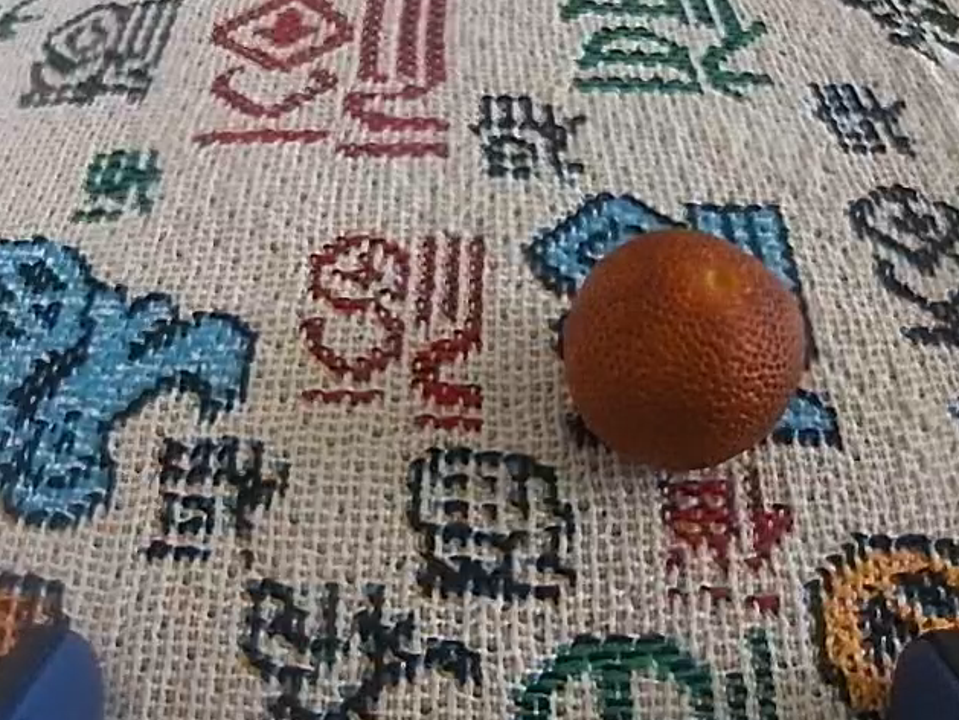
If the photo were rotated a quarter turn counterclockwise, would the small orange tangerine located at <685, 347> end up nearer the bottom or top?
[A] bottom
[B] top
[B]
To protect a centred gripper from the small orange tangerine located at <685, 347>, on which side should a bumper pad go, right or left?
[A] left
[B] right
[B]
